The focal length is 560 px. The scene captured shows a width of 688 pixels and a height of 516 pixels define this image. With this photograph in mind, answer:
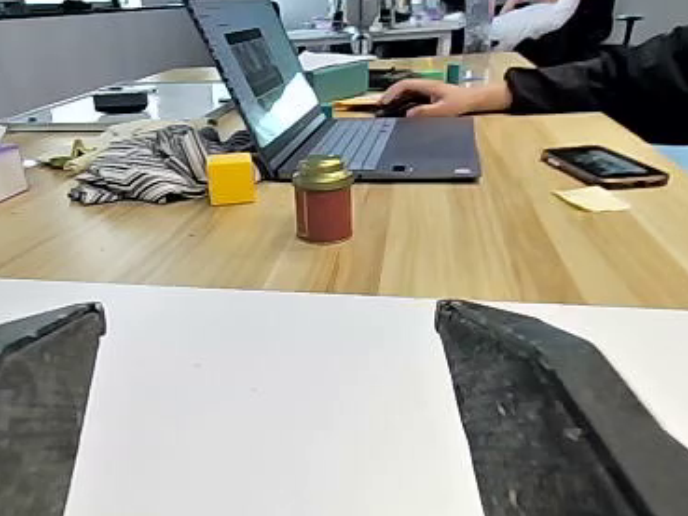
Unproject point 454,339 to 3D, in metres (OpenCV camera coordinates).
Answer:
(0.018, 0.014, 0.099)

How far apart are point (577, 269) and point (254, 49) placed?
0.564 m

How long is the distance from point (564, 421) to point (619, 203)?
1.901 ft

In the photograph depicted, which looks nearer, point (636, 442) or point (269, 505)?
point (636, 442)

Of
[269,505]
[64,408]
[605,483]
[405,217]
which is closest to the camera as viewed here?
[605,483]

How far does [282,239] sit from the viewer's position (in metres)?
0.536

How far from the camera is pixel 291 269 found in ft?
1.568

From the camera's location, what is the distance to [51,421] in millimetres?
74

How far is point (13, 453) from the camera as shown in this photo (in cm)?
6.3

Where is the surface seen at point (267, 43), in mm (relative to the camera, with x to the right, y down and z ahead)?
(-119, -326, 884)

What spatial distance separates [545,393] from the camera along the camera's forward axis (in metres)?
0.069

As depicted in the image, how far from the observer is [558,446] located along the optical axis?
0.066 meters

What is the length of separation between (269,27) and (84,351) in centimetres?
92.7

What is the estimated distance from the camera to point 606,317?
374 mm

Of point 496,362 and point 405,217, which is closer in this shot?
point 496,362

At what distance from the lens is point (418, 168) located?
2.317 feet

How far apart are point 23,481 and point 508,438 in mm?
63

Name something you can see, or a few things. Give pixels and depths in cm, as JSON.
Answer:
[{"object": "small tin", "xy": [321, 202], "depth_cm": 50.3}]
